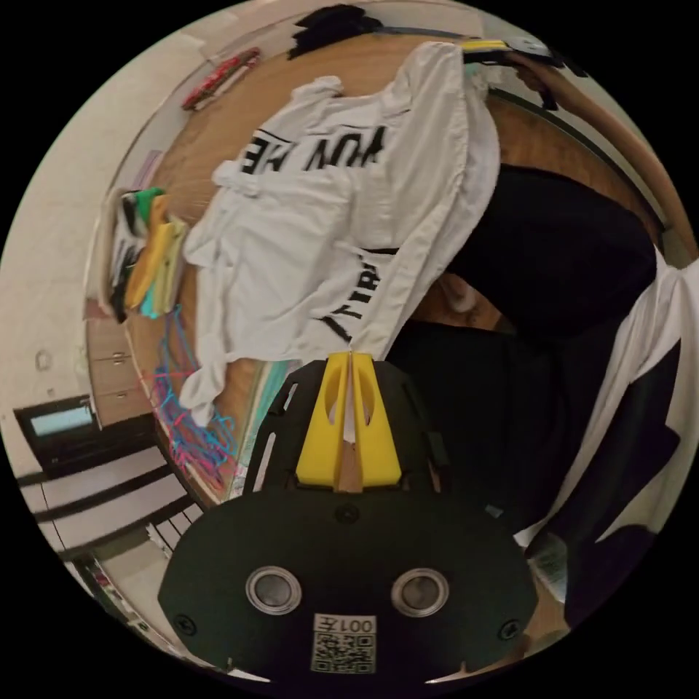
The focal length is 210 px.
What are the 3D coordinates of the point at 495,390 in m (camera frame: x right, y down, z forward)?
(0.126, 0.031, 0.157)

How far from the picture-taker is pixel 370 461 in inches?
2.60

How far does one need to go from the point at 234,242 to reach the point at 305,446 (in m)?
0.409

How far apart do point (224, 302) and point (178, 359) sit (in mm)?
310

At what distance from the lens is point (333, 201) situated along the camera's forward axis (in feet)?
0.793

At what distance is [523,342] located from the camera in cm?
16.5

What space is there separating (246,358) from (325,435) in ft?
1.075

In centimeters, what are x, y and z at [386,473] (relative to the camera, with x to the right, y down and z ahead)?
(1.1, 4.0, 6.2)

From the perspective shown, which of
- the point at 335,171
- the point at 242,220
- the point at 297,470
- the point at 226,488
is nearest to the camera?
the point at 297,470

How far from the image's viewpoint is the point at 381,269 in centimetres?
25.2

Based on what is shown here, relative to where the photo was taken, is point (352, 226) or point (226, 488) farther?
point (226, 488)

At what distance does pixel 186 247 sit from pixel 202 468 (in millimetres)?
632

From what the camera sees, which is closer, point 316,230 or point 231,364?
point 316,230

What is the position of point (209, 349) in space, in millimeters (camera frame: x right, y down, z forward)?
(-278, -13, 337)

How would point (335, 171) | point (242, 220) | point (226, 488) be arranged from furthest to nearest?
point (226, 488), point (242, 220), point (335, 171)

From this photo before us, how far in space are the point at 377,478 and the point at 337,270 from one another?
10.22 inches

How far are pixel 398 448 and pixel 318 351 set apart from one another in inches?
8.67

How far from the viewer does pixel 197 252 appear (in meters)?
0.346

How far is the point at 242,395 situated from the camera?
1.199ft

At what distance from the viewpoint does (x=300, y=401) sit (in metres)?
0.087

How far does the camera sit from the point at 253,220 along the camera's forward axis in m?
0.302

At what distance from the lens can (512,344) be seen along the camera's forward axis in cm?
16.8

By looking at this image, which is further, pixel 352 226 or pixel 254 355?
pixel 254 355
